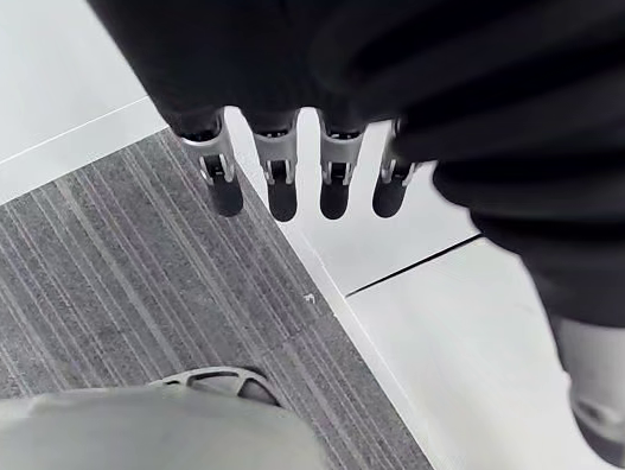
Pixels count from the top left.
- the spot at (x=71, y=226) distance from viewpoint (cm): 58.9
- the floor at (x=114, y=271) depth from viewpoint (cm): 58.5
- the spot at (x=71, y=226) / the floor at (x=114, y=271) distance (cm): 9.8
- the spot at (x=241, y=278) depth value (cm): 61.6
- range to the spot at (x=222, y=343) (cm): 58.8
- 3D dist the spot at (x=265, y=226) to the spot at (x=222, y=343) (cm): 21.2
